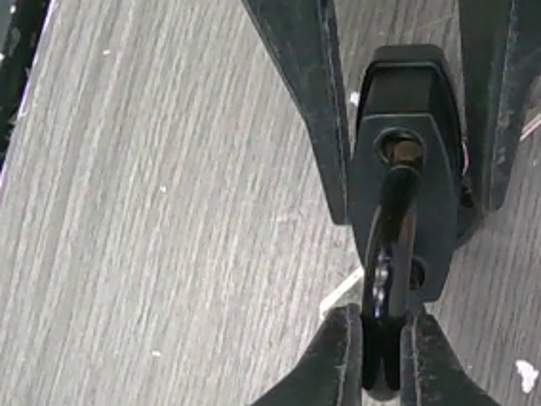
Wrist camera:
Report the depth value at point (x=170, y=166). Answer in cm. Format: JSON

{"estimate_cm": 26.5}

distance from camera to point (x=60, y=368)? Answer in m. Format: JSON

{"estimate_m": 0.264}

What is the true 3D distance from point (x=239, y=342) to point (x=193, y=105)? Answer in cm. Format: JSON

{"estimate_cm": 8.2}

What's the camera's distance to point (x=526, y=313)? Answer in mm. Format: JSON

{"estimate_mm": 233}

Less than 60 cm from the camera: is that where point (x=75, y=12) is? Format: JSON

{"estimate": true}

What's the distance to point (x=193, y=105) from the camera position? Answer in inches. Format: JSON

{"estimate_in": 10.5}

